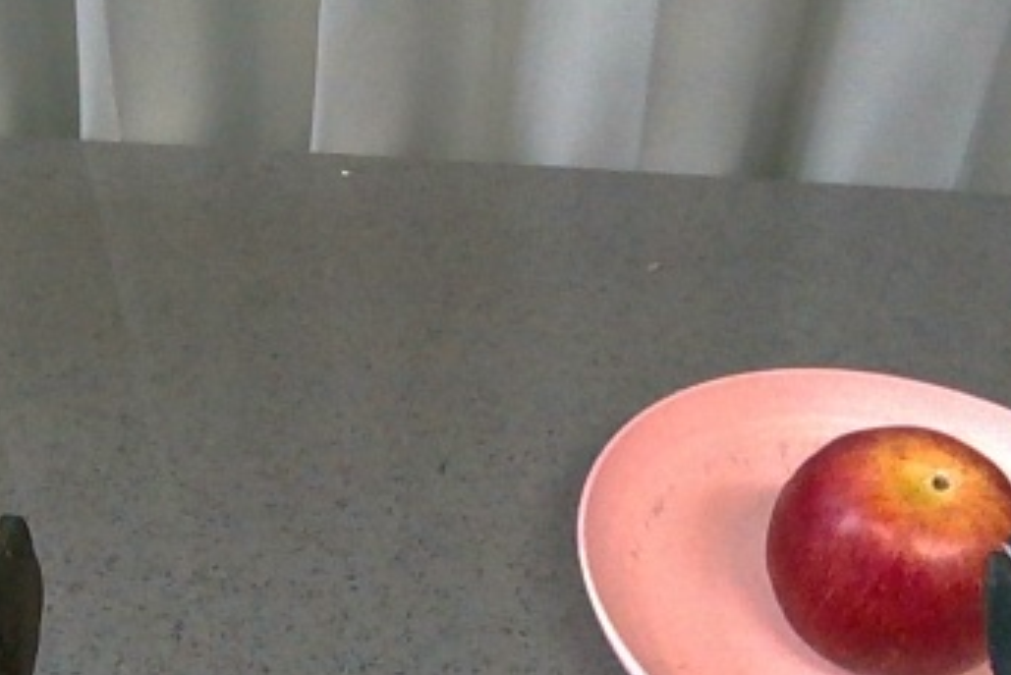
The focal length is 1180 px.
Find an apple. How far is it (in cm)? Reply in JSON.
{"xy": [888, 523], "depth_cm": 35.4}
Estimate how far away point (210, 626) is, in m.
0.413
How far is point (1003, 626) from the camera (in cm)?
9.8
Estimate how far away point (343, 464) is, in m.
0.488
